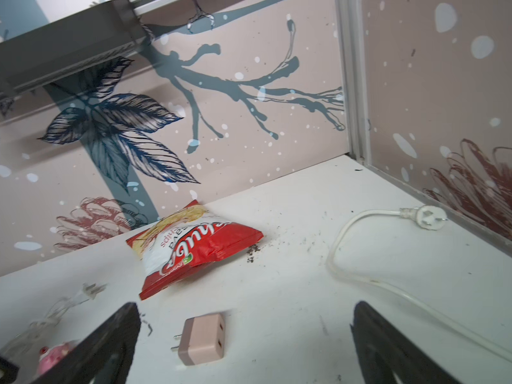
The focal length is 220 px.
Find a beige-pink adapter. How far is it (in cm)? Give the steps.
Location: (204, 338)
Opposite edges: (179, 343), (225, 336)
Size in the image = √((225 − 179)² + (343 − 336)²) = 47 px
True size ≈ 5.2 cm
Depth = focal length × true size / size in the image = 220 × 5.2 / 47 = 24.3 cm
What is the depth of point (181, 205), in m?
0.61
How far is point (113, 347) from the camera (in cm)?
7.8
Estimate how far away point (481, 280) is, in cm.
22.6
